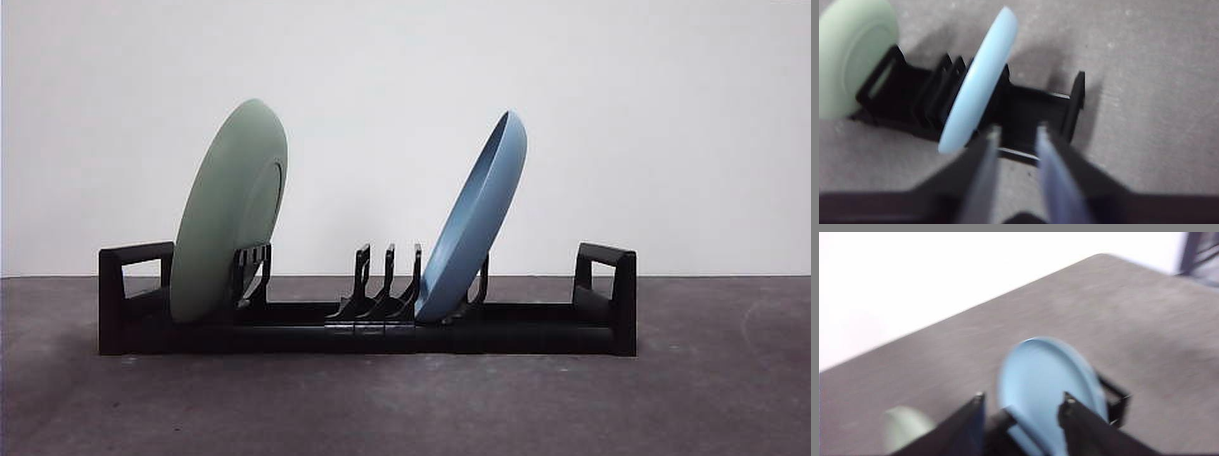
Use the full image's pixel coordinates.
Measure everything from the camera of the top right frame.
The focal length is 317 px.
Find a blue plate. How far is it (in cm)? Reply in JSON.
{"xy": [978, 86], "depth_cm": 31.3}
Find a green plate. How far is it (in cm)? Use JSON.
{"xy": [845, 60], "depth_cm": 40.6}
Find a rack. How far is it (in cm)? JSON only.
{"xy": [1050, 107], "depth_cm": 47.3}
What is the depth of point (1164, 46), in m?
0.517
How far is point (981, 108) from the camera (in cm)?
33.8
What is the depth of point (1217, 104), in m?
0.443
